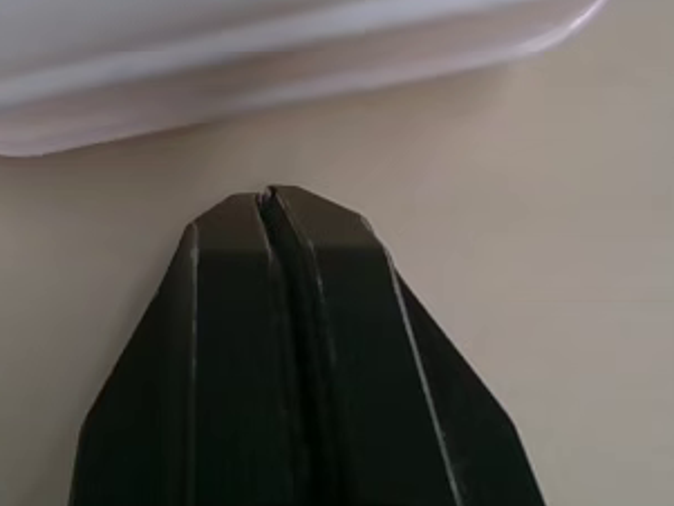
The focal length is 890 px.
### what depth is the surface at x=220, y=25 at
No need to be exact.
Approx. 8cm.

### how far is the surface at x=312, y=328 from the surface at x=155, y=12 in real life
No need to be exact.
Approx. 3cm.

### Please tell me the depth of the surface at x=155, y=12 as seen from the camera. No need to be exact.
Approx. 8cm.

